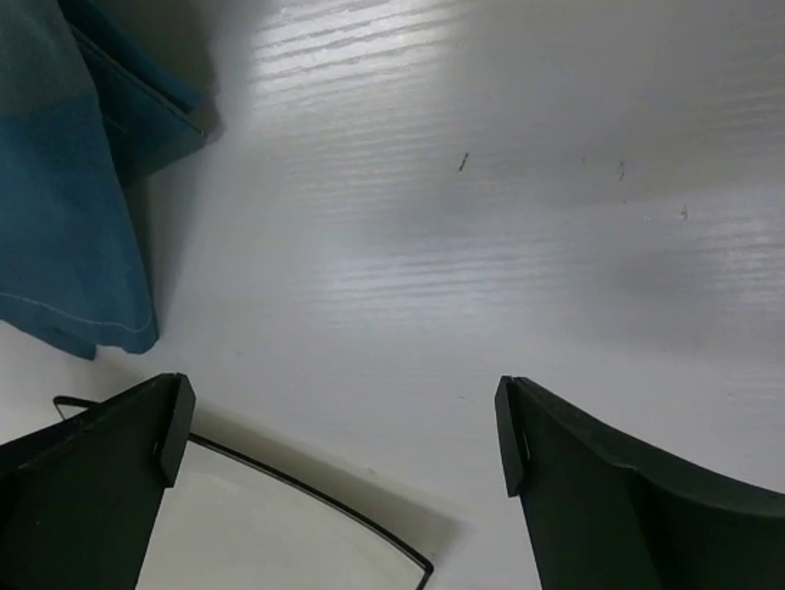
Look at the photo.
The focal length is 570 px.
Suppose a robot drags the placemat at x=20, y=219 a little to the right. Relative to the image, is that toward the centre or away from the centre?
Toward the centre.
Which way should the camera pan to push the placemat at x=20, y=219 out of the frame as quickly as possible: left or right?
Right.
